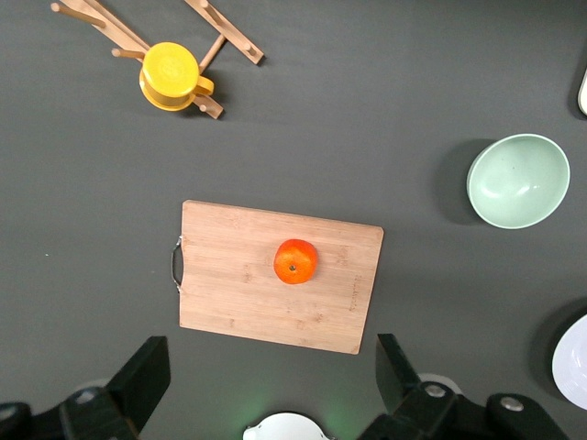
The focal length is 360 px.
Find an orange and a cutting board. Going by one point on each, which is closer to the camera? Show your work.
Orange: at (296, 256), depth ≈ 53.7 cm
Cutting board: at (233, 293), depth ≈ 62.3 cm
Depths: 53.7 < 62.3
Answer: orange
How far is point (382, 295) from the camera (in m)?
0.613
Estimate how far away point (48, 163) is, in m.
0.596
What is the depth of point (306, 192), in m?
0.575
